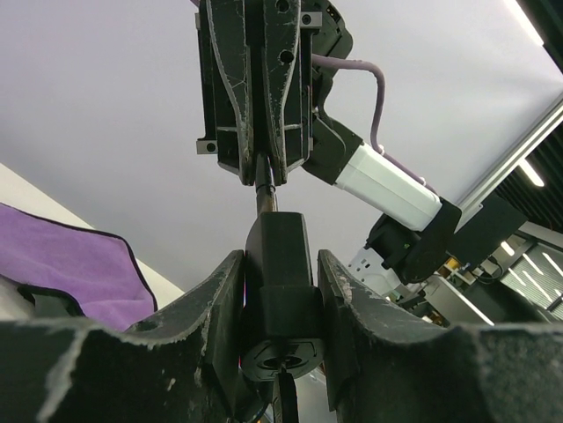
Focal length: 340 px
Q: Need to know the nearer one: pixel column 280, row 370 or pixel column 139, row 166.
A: Pixel column 280, row 370 is nearer.
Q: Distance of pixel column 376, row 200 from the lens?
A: The depth is 41.4 cm.
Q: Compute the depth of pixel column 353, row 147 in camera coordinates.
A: Maybe 35.1 cm.
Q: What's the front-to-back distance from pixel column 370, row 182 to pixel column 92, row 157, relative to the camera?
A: Roughly 31.4 cm.
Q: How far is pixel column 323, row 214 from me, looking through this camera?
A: It's about 81.3 cm away.
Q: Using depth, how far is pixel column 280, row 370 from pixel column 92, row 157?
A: I get 73.7 cm.
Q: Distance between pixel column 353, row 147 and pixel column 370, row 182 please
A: Around 6.0 cm, point to point.
